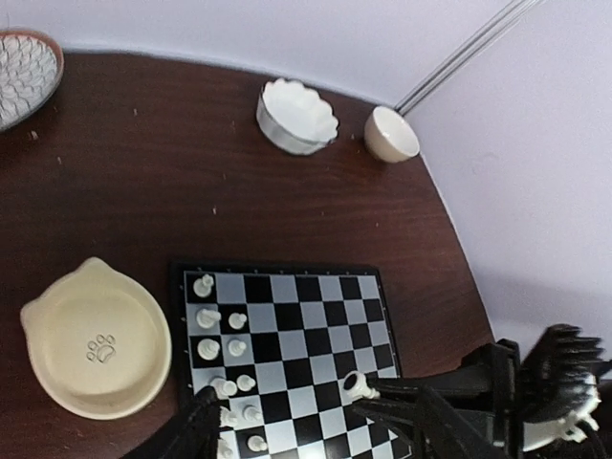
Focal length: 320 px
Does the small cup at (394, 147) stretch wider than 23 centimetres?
Nope
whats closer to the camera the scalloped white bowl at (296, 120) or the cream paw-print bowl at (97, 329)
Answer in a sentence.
Of the two, the scalloped white bowl at (296, 120) and the cream paw-print bowl at (97, 329), the one nearest the camera is the cream paw-print bowl.
